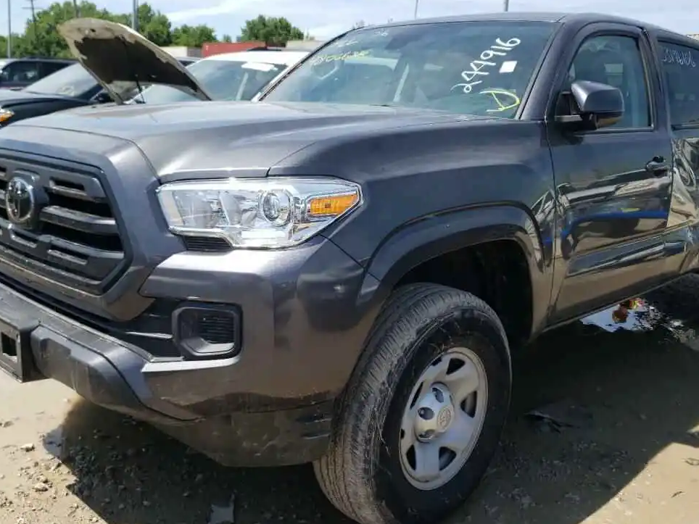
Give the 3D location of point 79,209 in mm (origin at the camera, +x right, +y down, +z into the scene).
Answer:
(-848, -164, 2390)

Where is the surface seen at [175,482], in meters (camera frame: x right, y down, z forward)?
(-0.67, 0.85, 2.94)

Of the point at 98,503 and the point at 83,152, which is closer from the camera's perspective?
the point at 83,152

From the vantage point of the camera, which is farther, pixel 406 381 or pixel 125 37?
pixel 125 37

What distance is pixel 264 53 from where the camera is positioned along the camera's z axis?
8.40m

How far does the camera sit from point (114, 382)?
2.15 m

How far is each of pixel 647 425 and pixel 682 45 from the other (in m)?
2.21

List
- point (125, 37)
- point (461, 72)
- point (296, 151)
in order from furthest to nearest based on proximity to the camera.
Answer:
point (125, 37) → point (461, 72) → point (296, 151)

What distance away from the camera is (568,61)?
3218mm

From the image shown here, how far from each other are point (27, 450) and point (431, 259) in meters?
1.85

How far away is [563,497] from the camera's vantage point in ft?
9.73

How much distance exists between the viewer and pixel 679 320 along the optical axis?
17.8ft

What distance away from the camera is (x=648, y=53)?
3.90 m

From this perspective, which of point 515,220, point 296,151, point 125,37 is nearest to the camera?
point 296,151

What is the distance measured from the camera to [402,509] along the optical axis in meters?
2.51

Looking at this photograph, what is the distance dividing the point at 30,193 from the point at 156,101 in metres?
4.25

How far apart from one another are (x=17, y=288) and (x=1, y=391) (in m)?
1.12

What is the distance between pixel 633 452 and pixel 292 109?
2.13 meters

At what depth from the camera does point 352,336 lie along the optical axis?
7.22 feet

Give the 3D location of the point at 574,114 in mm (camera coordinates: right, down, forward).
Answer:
(922, -603, 3079)

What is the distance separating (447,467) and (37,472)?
1.58 m

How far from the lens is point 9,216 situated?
2.68 m

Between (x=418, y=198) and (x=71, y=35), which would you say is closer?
(x=418, y=198)
